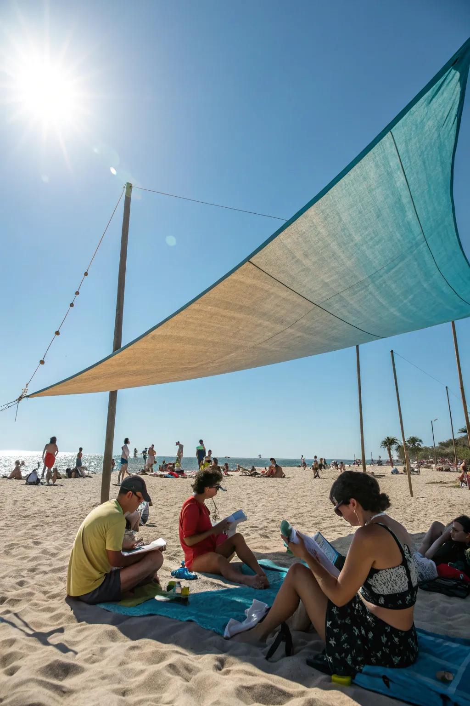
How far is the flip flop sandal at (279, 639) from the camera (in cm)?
188.7
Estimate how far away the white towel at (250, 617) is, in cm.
211.3
